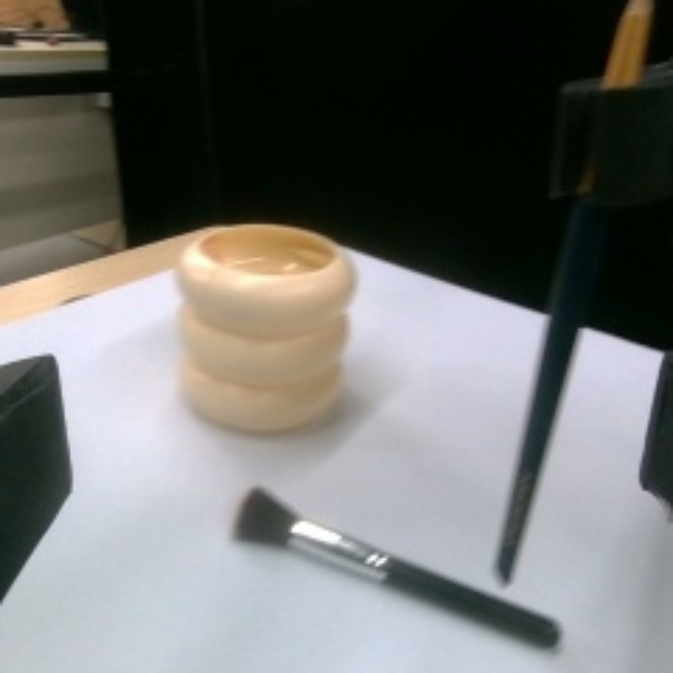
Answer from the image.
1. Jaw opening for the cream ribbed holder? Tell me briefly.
The width of the cream ribbed holder is 0.094 m.
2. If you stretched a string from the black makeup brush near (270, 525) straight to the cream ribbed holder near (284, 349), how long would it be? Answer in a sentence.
distance from the black makeup brush near (270, 525) to the cream ribbed holder near (284, 349) is roughly 0.094 m
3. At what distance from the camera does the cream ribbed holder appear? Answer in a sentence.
The distance between the lens and the cream ribbed holder is 0.328 m.
